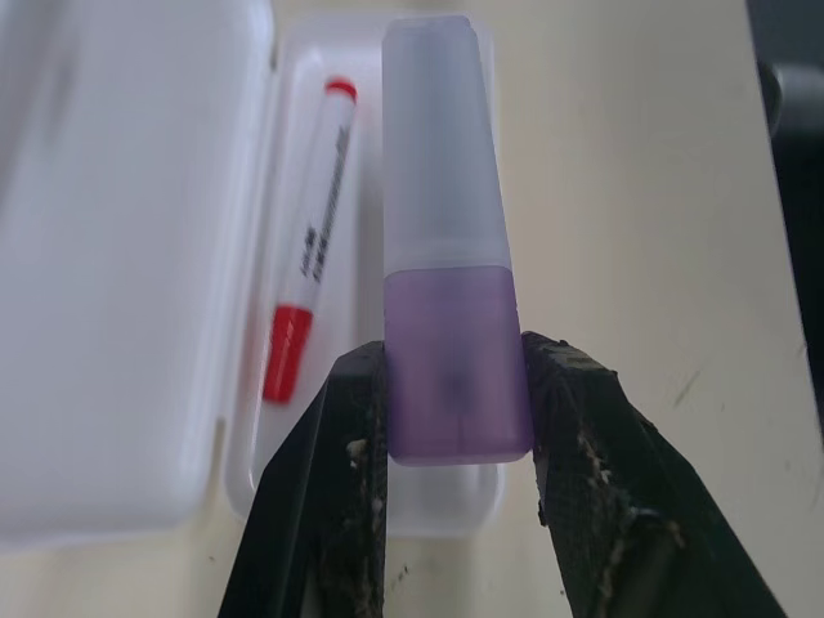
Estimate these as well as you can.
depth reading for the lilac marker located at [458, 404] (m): 0.087
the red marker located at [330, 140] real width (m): 0.012
